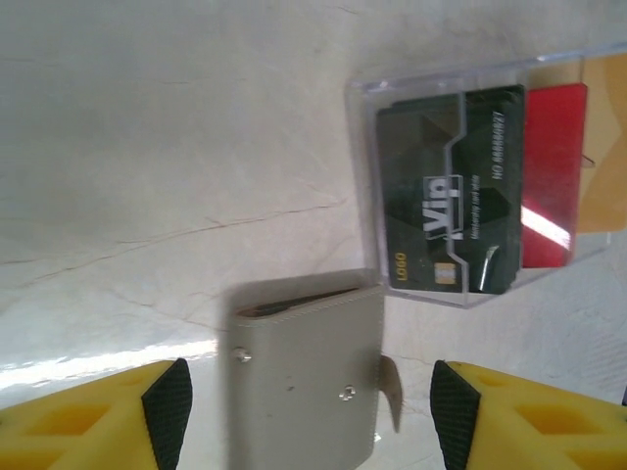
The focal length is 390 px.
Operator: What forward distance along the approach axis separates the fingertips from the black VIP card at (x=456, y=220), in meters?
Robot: About 0.087 m.
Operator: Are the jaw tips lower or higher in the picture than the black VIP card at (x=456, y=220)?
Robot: In the picture, the jaw tips appear lower than the black VIP card at (x=456, y=220).
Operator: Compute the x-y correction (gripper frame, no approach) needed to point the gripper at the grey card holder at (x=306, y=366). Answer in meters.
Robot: In the end effector's frame, pointing the fingers straight at the grey card holder at (x=306, y=366) calls for a shift of 0.001 m to the left and 0.054 m down.
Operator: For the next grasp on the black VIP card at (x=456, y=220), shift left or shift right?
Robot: Right, judging by the image.
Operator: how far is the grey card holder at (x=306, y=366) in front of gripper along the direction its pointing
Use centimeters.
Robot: The grey card holder at (x=306, y=366) is 5.9 cm ahead.
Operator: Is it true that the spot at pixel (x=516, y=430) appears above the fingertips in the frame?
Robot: No.
